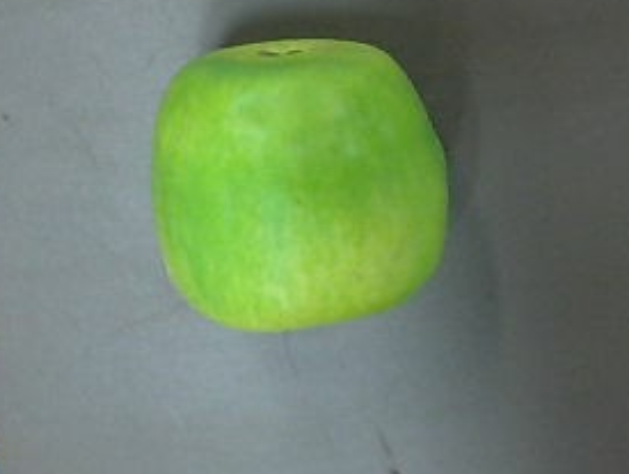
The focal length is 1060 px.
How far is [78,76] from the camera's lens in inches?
12.77

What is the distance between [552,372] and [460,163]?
0.250ft

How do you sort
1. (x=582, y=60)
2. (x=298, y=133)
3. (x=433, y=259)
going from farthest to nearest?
1. (x=582, y=60)
2. (x=433, y=259)
3. (x=298, y=133)

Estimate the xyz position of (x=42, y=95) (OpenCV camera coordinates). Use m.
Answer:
(-0.083, -0.043, 0.327)

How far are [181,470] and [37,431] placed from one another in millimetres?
50

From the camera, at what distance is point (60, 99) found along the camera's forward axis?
1.073ft

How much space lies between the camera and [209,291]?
268 mm

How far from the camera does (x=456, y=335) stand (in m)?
0.343

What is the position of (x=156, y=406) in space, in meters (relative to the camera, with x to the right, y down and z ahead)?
(-0.052, 0.055, 0.359)

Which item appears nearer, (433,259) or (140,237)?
(433,259)

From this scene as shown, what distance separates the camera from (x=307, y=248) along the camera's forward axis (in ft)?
0.840

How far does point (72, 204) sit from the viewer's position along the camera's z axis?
0.338 m

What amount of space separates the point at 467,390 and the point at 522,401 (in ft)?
0.060

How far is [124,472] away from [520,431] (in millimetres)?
133

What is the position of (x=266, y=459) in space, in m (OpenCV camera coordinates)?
(-0.016, 0.074, 0.363)

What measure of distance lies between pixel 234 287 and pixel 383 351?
97 millimetres

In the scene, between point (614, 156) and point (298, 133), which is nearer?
point (298, 133)

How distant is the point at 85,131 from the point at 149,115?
2.1cm

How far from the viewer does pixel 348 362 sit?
1.146ft

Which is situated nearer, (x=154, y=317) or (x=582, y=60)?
(x=582, y=60)

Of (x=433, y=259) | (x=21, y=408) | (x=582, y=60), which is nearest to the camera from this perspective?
(x=433, y=259)

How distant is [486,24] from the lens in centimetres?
30.9

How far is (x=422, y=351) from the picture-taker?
346 mm
